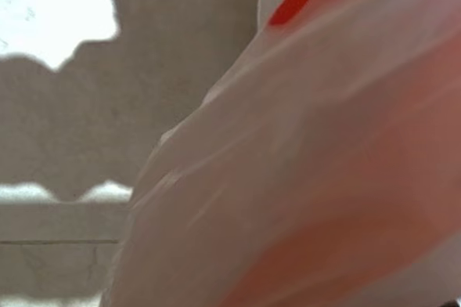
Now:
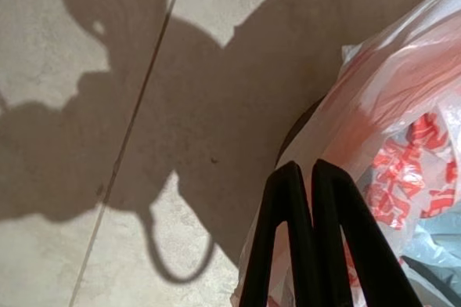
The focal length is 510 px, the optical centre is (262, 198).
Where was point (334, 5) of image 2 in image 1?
out of view
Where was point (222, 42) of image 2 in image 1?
out of view
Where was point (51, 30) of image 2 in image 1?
out of view
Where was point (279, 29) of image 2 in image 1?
out of view
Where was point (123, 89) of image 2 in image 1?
out of view
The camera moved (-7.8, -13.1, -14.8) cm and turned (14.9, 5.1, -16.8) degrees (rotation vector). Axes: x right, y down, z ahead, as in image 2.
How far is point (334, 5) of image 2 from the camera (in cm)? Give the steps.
In image 1: out of view, so can't triangulate
Depth ≈ 43.5 cm
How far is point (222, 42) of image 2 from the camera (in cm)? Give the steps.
In image 1: out of view, so can't triangulate
Depth ≈ 42.9 cm
